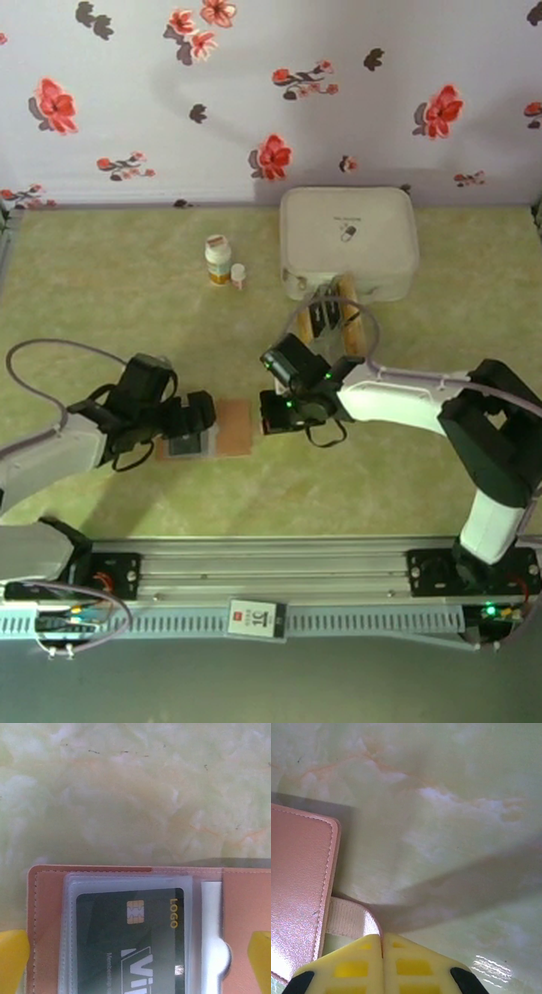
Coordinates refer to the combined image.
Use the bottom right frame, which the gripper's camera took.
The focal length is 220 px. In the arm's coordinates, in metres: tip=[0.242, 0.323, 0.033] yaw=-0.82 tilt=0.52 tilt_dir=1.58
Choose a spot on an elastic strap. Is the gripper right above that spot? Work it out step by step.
Elastic strap: pixel (346, 917)
Where the gripper would land: (396, 927)
Offset right in the image ≈ -0.027 m
Offset up in the image ≈ 0.003 m
Image right, in the arm's axes = (cos(yaw), sin(yaw)) = (cos(-0.82), sin(-0.82)) = (0.682, -0.731)
Image up, in the arm's axes = (-sin(yaw), cos(yaw)) = (0.731, 0.682)
Move = offset right · image right + offset up · image up = -0.027 · (0.682, -0.731) + 0.003 · (0.731, 0.682) = (-0.016, 0.022) m
Goal = tip + move = (0.242, 0.323) + (-0.016, 0.022) = (0.226, 0.345) m
Distance to move = √((-0.016)² + 0.022²) = 0.027 m
Lined up (within 0.02 m)? 0.027 ≥ 0.02, so no
